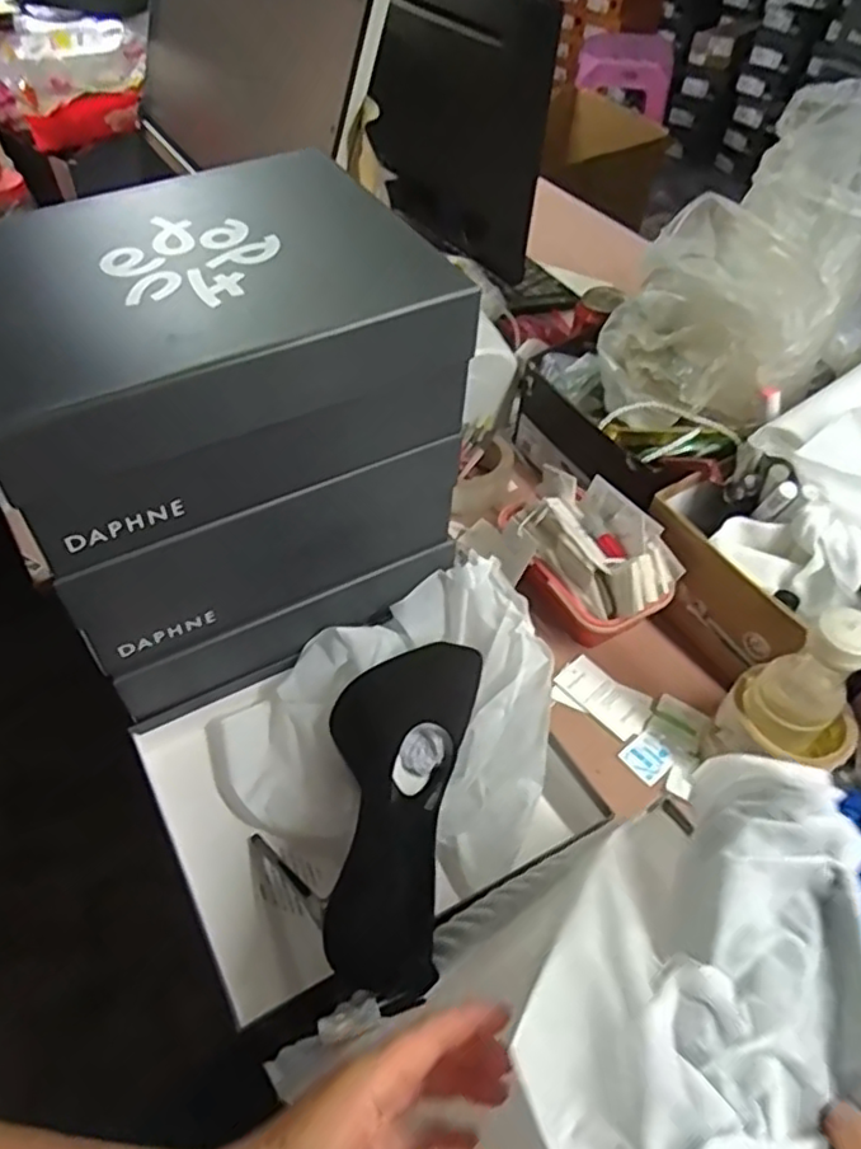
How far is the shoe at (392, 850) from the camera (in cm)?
55.3
